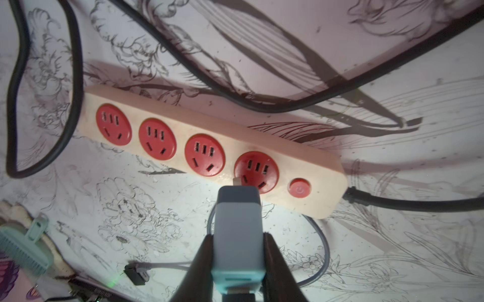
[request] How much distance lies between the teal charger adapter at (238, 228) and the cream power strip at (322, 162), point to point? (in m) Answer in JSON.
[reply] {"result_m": 0.079}
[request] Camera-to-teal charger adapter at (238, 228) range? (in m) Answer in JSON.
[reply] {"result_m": 0.088}
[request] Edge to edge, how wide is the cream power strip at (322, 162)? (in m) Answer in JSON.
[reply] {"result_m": 0.051}
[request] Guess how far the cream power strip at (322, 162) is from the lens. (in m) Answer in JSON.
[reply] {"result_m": 0.126}
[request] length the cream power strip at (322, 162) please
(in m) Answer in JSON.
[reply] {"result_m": 0.231}
